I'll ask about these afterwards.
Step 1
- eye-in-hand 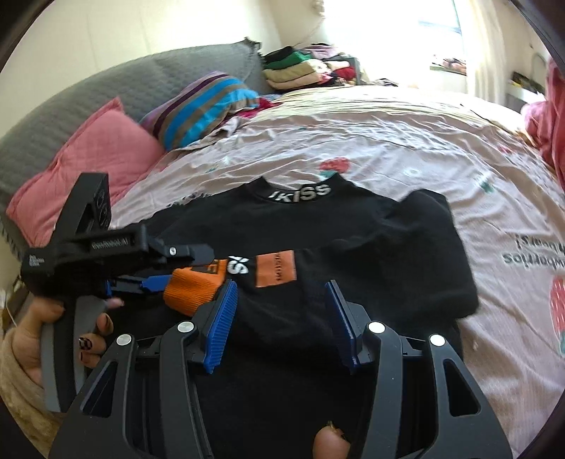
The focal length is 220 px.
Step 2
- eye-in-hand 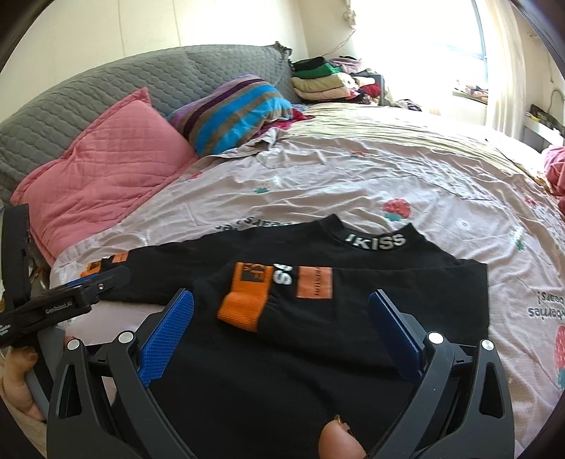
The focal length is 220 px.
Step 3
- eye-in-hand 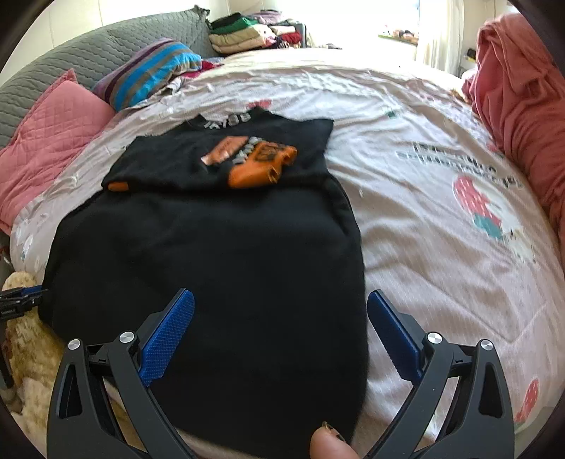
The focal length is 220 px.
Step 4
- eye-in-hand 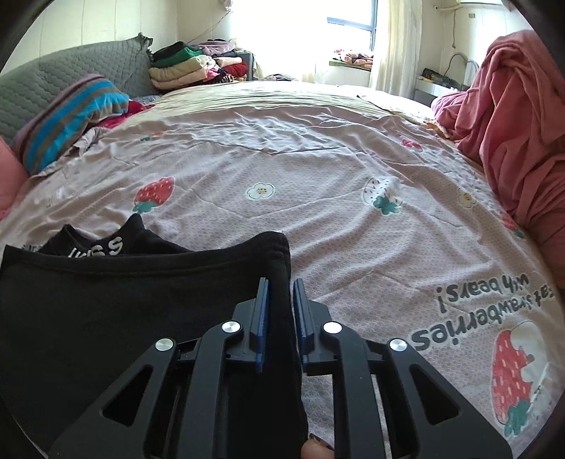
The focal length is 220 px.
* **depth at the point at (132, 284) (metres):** 0.137
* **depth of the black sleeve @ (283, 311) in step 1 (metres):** 0.181
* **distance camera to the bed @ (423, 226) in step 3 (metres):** 0.167
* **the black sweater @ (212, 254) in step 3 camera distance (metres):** 0.174
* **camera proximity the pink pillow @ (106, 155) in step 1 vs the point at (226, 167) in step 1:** point at (226, 167) in step 1
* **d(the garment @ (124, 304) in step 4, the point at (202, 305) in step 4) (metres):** 0.067
